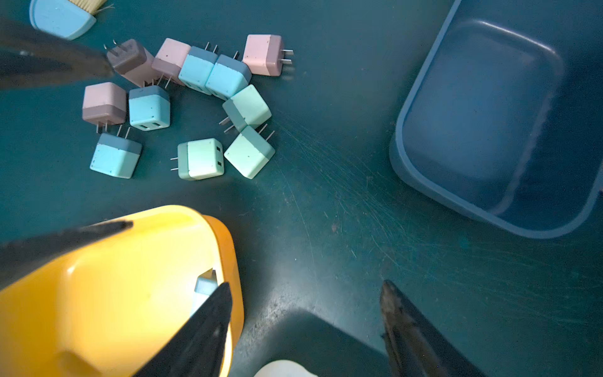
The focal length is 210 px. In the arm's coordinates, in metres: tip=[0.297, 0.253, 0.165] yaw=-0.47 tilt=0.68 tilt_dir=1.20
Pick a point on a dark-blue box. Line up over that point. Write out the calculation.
Dark-blue box: at (483, 114)
Where the gripper would land: (312, 257)
Gap right in the picture ~ 0.206 m
Gap up in the picture ~ 0.157 m
Picture right, in the arm's axes = (cos(yaw), sin(yaw)) = (cos(-0.47), sin(-0.47)) = (0.892, -0.453)
Picture up, in the arm's axes = (-sin(yaw), cos(yaw)) = (0.453, 0.892)
Move = gap right * picture right + gap up * picture up = 0.206 * (0.892, -0.453) + 0.157 * (0.453, 0.892) = (0.255, 0.047) m
Target = tip + move = (0.297, 0.253) + (0.255, 0.047) = (0.552, 0.300) m
Distance to move = sqrt(0.255**2 + 0.047**2) = 0.259 m
Lined up already (within 0.02 m)? 0.259 >= 0.02, so no
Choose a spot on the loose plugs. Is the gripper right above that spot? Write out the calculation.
Loose plugs: at (198, 70)
Where the gripper would land: (312, 257)
Gap right in the picture ~ -0.145 m
Gap up in the picture ~ 0.213 m
Picture right, in the arm's axes = (cos(yaw), sin(yaw)) = (cos(-0.47), sin(-0.47)) = (0.892, -0.453)
Picture up, in the arm's axes = (-sin(yaw), cos(yaw)) = (0.453, 0.892)
Move = gap right * picture right + gap up * picture up = -0.145 * (0.892, -0.453) + 0.213 * (0.453, 0.892) = (-0.033, 0.256) m
Target = tip + move = (0.297, 0.253) + (-0.033, 0.256) = (0.264, 0.509) m
Distance to move = sqrt((-0.033)**2 + 0.256**2) = 0.258 m
Lined up (within 0.02 m)? 0.258 >= 0.02, so no
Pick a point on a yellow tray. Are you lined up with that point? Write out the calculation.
Yellow tray: at (97, 294)
Where the gripper would land: (312, 257)
Gap right in the picture ~ -0.260 m
Gap up in the picture ~ -0.045 m
Picture right, in the arm's axes = (cos(yaw), sin(yaw)) = (cos(-0.47), sin(-0.47)) = (0.892, -0.453)
Picture up, in the arm's axes = (-sin(yaw), cos(yaw)) = (0.453, 0.892)
Move = gap right * picture right + gap up * picture up = -0.260 * (0.892, -0.453) + (-0.045) * (0.453, 0.892) = (-0.252, 0.078) m
Target = tip + move = (0.297, 0.253) + (-0.252, 0.078) = (0.045, 0.331) m
Distance to move = sqrt((-0.252)**2 + 0.078**2) = 0.264 m
Lined up (within 0.02 m)? 0.264 >= 0.02, so no
